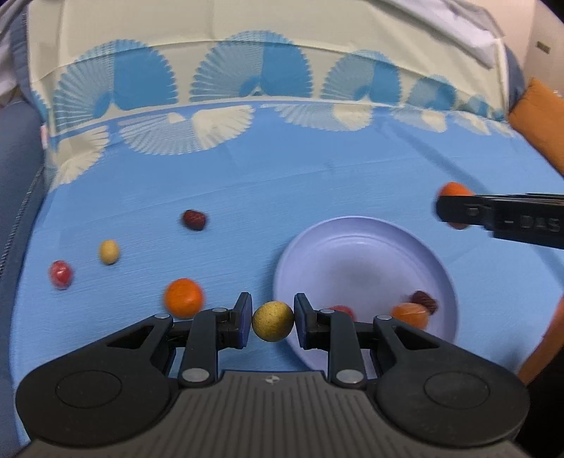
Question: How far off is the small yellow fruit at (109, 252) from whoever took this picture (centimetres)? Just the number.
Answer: 25.1

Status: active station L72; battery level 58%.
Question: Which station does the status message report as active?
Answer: Station L72

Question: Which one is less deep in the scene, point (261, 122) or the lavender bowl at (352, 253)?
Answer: lavender bowl at (352, 253)

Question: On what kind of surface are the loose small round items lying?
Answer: They are lying on a blue fabric surface.

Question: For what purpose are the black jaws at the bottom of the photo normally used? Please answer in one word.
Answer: Gripping

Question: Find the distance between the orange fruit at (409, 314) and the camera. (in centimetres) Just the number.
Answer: 21.2

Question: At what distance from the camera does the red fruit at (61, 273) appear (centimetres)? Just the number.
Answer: 22.2

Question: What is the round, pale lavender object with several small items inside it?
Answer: It is a bowl.

